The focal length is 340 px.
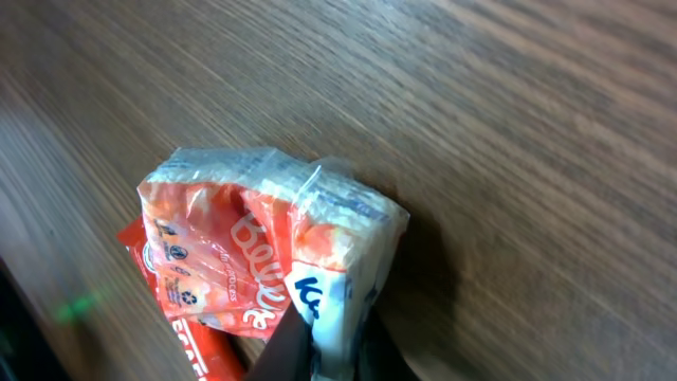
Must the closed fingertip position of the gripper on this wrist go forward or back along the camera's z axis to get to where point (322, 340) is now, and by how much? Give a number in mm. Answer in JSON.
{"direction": "back", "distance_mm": 24}

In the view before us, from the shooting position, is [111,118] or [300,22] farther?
[111,118]

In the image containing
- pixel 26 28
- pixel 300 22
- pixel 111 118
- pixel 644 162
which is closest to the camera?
pixel 644 162

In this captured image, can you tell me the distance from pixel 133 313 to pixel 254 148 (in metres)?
0.144

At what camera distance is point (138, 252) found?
0.138m

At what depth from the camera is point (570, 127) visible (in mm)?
70

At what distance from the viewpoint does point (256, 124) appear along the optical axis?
11.5cm

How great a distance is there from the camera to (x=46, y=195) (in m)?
0.222

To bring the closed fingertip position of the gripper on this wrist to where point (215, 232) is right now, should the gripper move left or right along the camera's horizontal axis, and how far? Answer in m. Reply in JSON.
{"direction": "left", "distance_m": 0.033}

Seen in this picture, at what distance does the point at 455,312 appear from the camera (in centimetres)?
9.1

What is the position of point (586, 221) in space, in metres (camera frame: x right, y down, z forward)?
(0.053, 0.007, 0.072)

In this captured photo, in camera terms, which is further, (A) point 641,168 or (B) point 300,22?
(B) point 300,22

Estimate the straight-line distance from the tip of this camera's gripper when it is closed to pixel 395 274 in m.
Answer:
0.020

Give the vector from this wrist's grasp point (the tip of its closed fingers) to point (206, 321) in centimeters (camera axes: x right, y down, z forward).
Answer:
(-4.2, 0.8, 1.7)

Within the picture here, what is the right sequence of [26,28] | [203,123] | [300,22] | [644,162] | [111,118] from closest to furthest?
[644,162]
[300,22]
[203,123]
[111,118]
[26,28]

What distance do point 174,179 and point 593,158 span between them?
0.099 m

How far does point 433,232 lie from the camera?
0.090 meters

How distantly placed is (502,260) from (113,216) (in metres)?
0.184

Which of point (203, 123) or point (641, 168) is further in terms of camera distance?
point (203, 123)

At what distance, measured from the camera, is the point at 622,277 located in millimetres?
70

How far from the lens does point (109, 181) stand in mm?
174

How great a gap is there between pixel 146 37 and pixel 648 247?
0.170 m

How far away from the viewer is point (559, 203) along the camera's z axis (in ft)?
0.242

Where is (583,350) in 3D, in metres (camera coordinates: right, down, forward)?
(0.056, 0.036, 0.077)

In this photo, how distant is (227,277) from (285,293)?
18 mm

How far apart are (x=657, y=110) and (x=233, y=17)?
112 millimetres

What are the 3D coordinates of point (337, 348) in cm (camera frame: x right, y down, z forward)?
(0.1, 3.3, 7.1)
